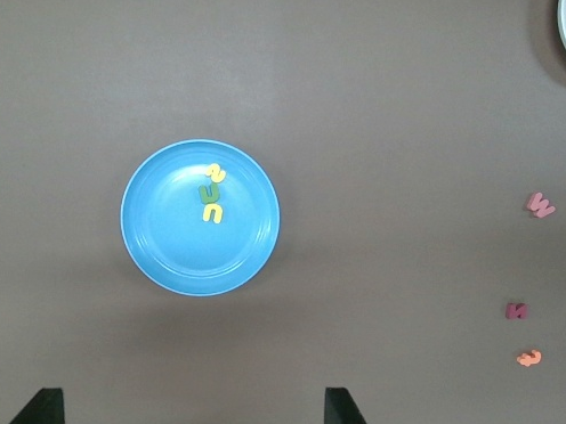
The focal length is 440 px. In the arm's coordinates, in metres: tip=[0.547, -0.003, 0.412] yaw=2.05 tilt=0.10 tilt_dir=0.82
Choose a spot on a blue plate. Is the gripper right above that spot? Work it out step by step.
Blue plate: at (201, 219)
Where the gripper would land: (205, 220)
Gap right in the image ~ -0.004 m
Gap up in the image ~ 0.002 m
Image right, in the arm's axes = (cos(yaw), sin(yaw)) = (cos(2.05), sin(2.05)) = (-0.461, 0.887)
Image up, in the arm's axes = (-sin(yaw), cos(yaw)) = (-0.887, -0.461)
Move = gap right * image right + gap up * image up = -0.004 * (-0.461, 0.887) + 0.002 * (-0.887, -0.461) = (0.000, -0.004) m
Target = tip + move = (0.547, -0.003) + (0.000, -0.004) = (0.547, -0.007) m
Length of the move = sqrt(0.000**2 + (-0.004)**2) = 0.004 m
Lined up (within 0.02 m)? 0.004 < 0.02, so yes
